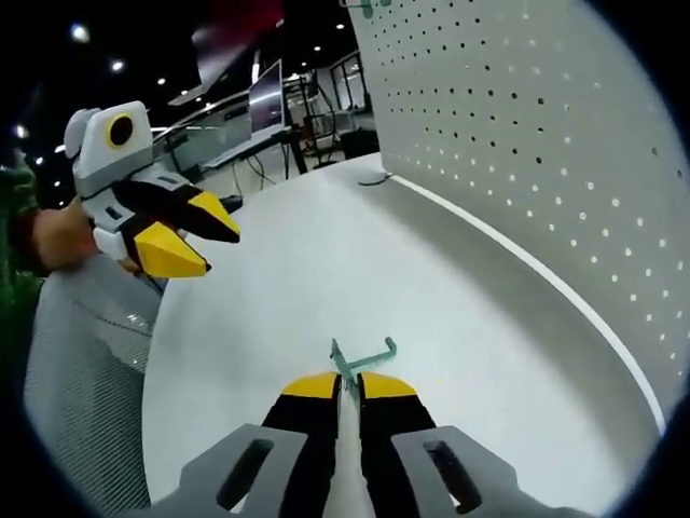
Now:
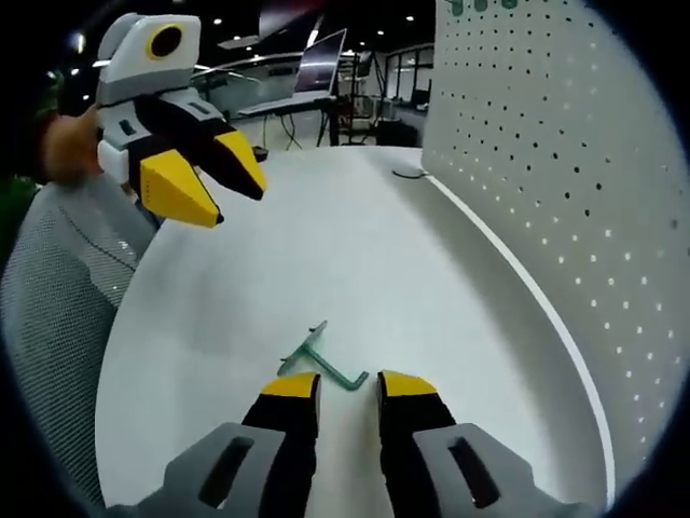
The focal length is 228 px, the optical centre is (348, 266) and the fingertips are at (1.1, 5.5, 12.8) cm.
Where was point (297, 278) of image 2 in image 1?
[297, 305]
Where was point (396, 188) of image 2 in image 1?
[366, 198]
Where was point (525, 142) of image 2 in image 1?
[481, 119]
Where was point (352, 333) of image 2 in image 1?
[359, 341]
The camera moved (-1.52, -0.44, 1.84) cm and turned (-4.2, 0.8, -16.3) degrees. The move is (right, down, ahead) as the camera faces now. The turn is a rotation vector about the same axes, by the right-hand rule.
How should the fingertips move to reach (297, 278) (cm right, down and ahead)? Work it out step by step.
In image 1: (297, 305)
Lens distortion: small
Without the rotation = (297, 305) rotated by (4.2, -0.8, 16.3) degrees = (288, 272)
Shift in x = 288 - 297 = -9 px, too small to triangulate
Depth ≈ 18.4 cm
Right of the camera = (x - centre x) × depth / focal length = (297 - 348) × 18.4 / 228 = -4.1 cm
Down from the camera = (y - centre y) × depth / focal length = (278 - 266) × 18.4 / 228 = 1.0 cm
Offset = (right, down, depth) - fingertips = (-4.1, 1.0, 18.4) - (1.1, 5.5, 12.8) = (-5.2, -4.5, 5.6) cm
Between the fingers? no
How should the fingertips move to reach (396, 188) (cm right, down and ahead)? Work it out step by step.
In image 1: (366, 198)
Lens distortion: too large to triangulate
Depth ≈ 31.6 cm
Right of the camera ≈ 7.0 cm
Down from the camera ≈ -11.5 cm
Offset = (right, down, depth) - fingertips = (7.0, -11.5, 31.6) - (1.1, 5.5, 12.8) = (5.9, -17.0, 18.8) cm
Between the fingers? no
